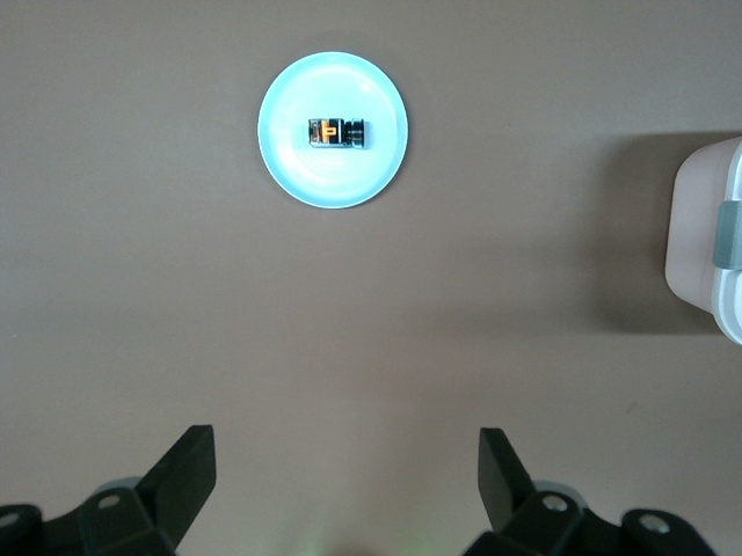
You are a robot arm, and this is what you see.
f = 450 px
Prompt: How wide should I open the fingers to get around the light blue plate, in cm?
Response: 18.5 centimetres

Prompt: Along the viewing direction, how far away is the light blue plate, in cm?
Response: 55.5 centimetres

